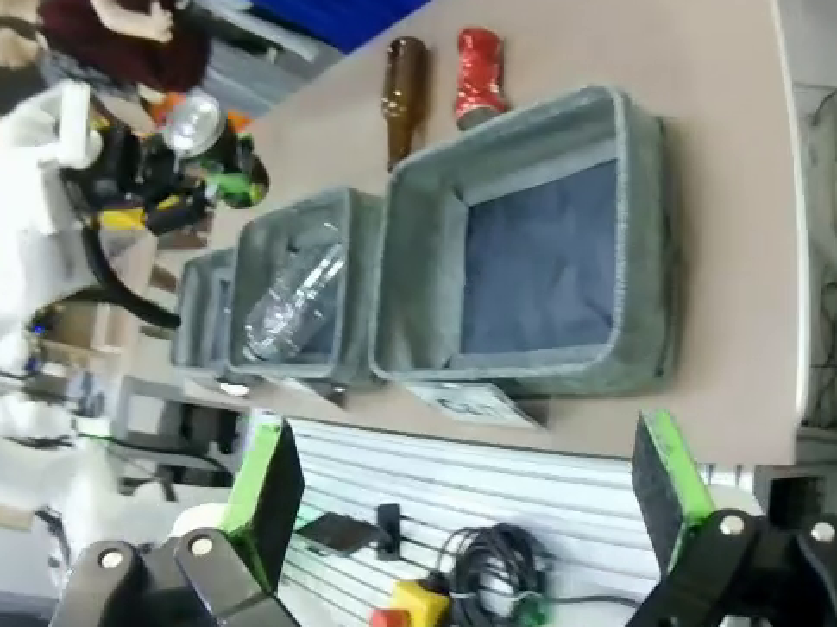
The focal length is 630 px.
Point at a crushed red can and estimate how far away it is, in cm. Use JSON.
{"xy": [480, 101], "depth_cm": 65.8}
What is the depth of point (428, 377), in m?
0.538
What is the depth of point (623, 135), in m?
0.435
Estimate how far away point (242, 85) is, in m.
2.128
